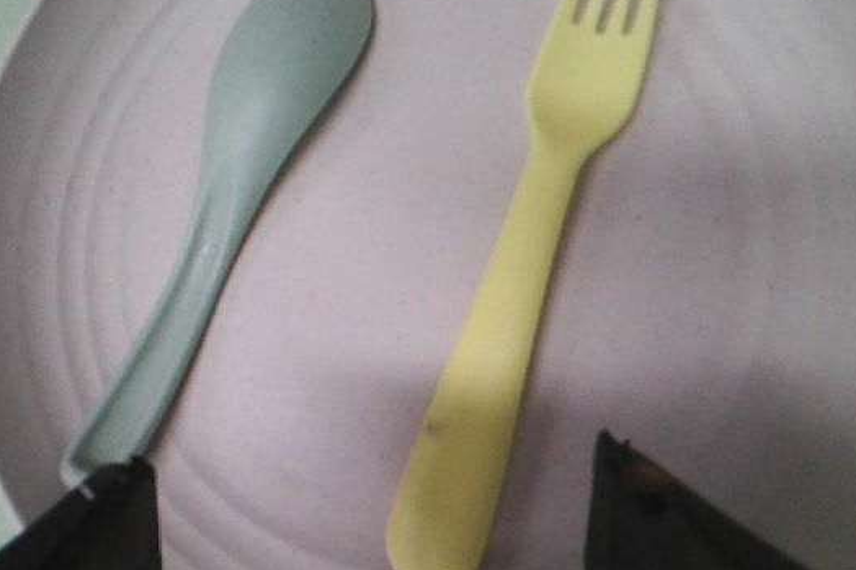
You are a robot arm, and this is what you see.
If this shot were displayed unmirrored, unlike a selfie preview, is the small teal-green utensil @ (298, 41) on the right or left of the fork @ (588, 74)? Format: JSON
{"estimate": "left"}
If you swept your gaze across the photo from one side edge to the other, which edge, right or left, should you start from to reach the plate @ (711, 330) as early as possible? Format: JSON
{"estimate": "right"}
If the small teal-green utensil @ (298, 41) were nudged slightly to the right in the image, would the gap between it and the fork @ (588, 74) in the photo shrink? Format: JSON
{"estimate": "yes"}
